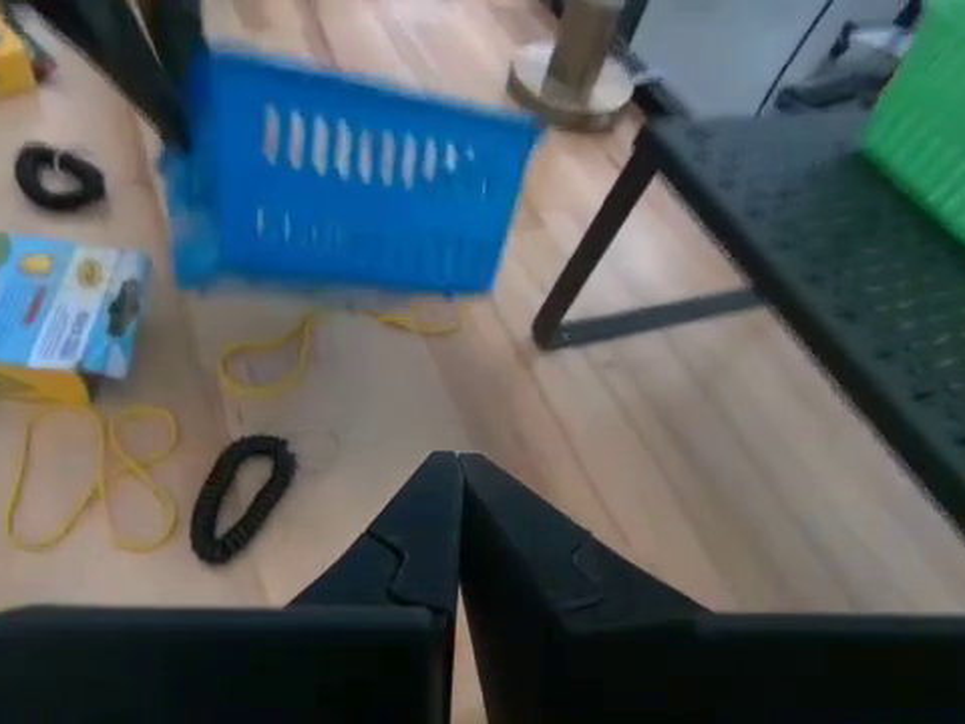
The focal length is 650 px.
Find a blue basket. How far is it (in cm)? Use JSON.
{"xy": [344, 184], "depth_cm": 21.3}
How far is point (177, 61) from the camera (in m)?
0.205
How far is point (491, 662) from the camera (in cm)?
8.1
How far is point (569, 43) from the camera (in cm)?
47.7
